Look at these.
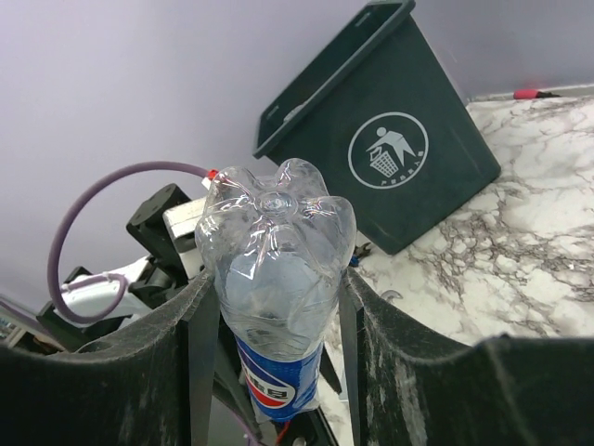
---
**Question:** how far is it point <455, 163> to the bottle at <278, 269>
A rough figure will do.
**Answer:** Approximately 565 mm

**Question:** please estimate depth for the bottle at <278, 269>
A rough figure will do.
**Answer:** Approximately 131 mm

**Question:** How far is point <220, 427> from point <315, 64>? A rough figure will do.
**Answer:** Approximately 786 mm

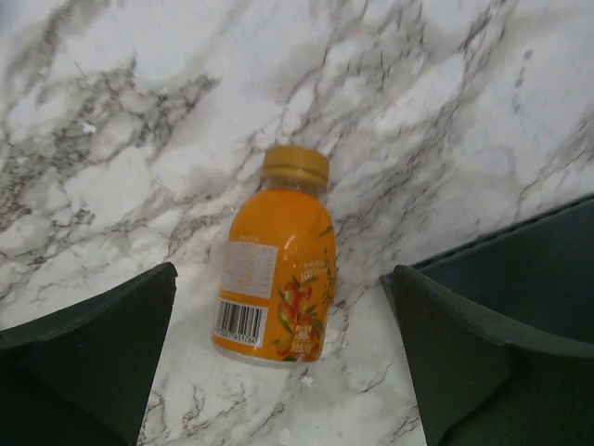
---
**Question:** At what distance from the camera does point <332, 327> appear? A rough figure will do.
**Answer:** Approximately 248 mm

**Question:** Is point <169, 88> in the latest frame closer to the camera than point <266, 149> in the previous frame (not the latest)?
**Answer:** Yes

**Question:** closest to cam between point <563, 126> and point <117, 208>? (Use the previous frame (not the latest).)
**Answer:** Point <563, 126>

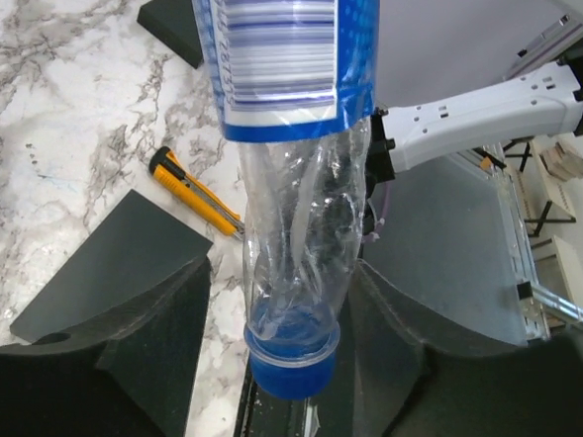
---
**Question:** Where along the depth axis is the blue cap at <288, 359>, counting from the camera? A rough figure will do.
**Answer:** Approximately 124 mm

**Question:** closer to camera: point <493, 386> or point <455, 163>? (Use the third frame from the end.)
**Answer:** Point <493, 386>

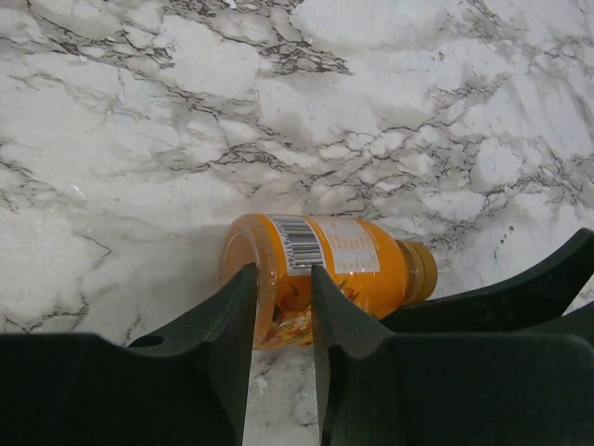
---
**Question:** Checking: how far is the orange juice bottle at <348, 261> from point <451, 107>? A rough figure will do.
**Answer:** Approximately 212 mm

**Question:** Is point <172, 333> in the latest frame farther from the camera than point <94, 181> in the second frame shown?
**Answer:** No

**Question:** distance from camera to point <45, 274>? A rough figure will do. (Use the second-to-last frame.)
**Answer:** Approximately 340 mm

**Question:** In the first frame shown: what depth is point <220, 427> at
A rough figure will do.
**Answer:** Approximately 767 mm

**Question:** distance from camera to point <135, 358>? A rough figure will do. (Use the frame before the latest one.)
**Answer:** Approximately 78 mm

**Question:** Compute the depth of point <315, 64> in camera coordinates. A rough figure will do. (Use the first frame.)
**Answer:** Approximately 744 mm

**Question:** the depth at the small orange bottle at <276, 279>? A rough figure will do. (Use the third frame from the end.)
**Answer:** Approximately 182 mm

